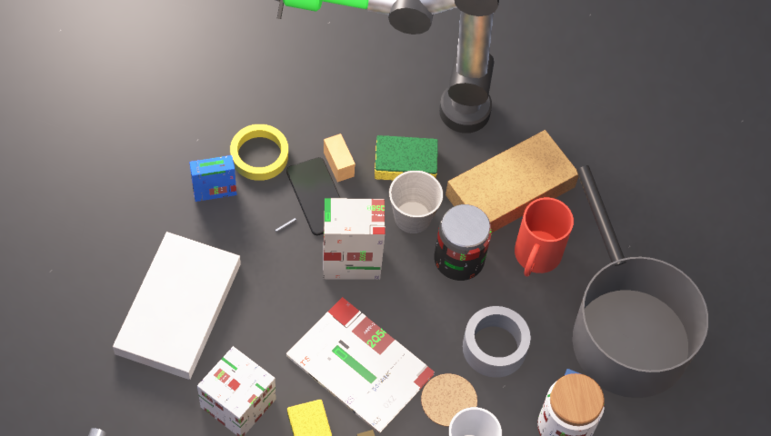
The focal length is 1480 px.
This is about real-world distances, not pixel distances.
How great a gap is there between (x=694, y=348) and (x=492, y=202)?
410mm

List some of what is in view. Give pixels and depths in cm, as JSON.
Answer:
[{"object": "cup", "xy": [415, 200], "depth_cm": 252.7}]

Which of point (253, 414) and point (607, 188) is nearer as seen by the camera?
point (253, 414)

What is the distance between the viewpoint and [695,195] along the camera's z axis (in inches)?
101.17

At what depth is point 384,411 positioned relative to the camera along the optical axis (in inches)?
92.07

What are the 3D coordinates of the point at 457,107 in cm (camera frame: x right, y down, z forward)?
(12.6, -19.2, 257.7)

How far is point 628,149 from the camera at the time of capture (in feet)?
8.557

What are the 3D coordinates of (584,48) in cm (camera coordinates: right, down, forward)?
(36.3, -31.0, 270.7)

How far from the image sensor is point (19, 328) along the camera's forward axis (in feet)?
7.832

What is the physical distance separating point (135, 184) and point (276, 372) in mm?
423

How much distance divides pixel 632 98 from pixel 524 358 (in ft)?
1.860

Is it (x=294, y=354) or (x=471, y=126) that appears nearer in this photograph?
(x=294, y=354)

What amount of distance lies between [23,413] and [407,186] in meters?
0.726

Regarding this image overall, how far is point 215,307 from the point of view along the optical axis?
2387 millimetres

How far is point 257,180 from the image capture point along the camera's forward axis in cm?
254.0

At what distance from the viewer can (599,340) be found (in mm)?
2424

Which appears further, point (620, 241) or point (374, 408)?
point (620, 241)

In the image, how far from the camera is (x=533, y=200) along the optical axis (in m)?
2.500
